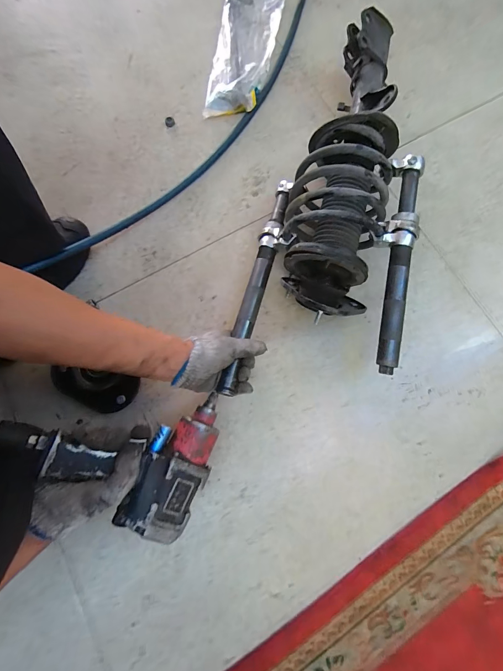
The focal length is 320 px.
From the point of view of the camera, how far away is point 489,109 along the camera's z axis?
640mm

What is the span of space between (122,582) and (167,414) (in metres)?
0.243

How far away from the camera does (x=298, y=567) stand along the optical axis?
51.7cm

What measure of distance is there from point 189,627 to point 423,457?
43.5 cm

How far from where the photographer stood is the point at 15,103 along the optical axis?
66.5cm

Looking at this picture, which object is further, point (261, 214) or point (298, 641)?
point (261, 214)

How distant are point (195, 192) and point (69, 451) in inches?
19.27

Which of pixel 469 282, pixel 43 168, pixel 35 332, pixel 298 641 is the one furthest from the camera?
pixel 43 168

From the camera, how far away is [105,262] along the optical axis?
0.605 meters

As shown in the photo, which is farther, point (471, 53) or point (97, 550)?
point (471, 53)

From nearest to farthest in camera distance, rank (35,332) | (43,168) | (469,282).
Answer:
(35,332)
(469,282)
(43,168)

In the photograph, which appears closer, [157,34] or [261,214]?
[261,214]

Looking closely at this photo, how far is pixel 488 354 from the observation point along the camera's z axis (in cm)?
55.2

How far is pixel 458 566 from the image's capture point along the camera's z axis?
504 mm

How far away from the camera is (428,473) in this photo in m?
0.525

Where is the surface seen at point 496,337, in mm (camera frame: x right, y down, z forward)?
(440, -2, 556)

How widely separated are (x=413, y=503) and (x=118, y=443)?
0.449 meters

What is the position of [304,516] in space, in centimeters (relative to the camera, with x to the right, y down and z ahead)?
(8.5, 27.7, 52.6)

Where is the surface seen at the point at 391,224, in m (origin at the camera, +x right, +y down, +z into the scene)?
(0.219, -0.176, 0.472)

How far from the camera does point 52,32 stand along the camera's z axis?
0.693 m

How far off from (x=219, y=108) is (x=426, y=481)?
2.650 feet

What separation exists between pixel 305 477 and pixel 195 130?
71.1 centimetres

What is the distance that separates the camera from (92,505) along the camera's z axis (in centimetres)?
38.7
